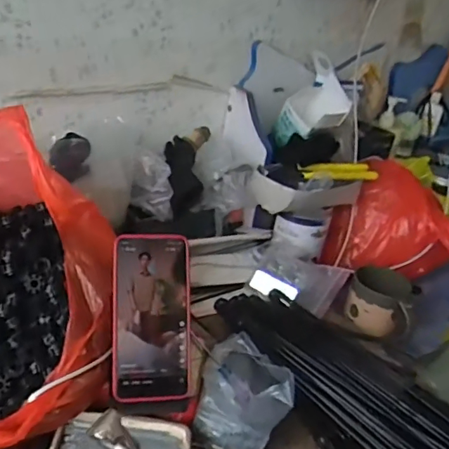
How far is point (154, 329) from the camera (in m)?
0.491
